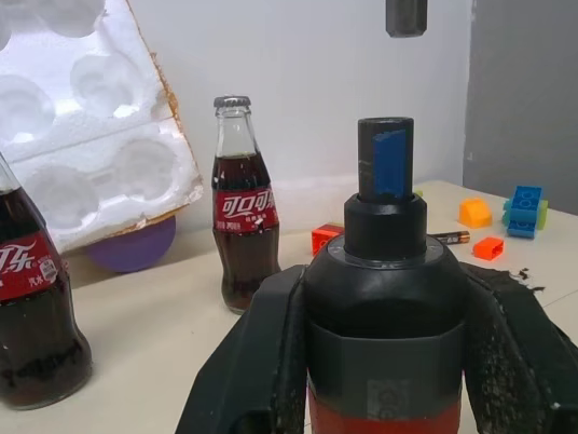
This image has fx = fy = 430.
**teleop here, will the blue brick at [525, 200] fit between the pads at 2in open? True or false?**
True

